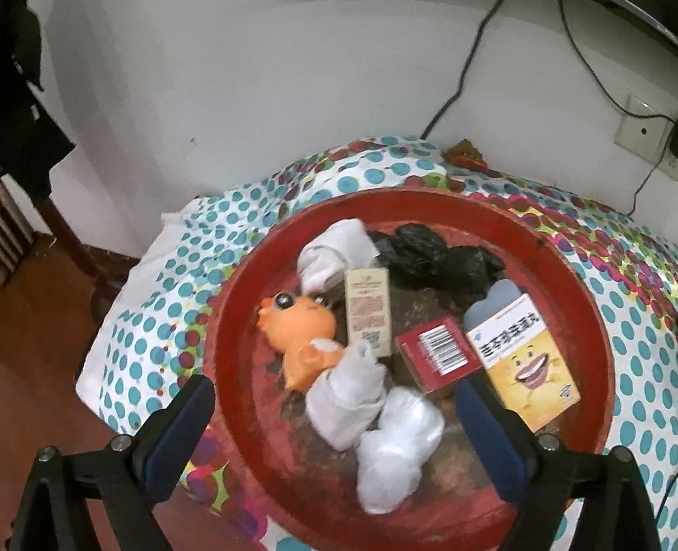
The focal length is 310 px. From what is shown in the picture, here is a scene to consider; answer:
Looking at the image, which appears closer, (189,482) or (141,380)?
(189,482)

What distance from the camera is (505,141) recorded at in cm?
37.6

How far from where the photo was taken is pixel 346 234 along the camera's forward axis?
0.249m

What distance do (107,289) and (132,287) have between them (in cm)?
54.6

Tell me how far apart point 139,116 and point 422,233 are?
0.669 m

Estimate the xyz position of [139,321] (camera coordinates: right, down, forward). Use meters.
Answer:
(-0.297, 0.065, 0.383)

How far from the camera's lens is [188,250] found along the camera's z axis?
1.761 feet

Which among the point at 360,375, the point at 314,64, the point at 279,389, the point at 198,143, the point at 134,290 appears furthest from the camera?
the point at 198,143

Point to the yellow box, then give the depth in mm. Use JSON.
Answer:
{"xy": [519, 358], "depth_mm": 169}

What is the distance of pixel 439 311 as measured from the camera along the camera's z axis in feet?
0.844

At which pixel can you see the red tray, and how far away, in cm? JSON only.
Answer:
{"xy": [555, 287], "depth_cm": 25.0}

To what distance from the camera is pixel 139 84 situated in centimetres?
45.1

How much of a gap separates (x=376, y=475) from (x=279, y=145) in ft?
1.710

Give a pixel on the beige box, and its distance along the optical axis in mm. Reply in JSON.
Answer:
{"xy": [367, 310], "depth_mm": 208}

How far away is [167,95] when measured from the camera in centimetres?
46.9

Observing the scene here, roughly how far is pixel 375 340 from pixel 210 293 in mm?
287

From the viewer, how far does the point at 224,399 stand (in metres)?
0.183

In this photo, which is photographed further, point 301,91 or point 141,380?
point 301,91

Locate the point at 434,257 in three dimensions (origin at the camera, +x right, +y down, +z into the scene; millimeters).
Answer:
(83, -16, 259)

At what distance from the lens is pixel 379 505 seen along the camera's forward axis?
0.139 meters
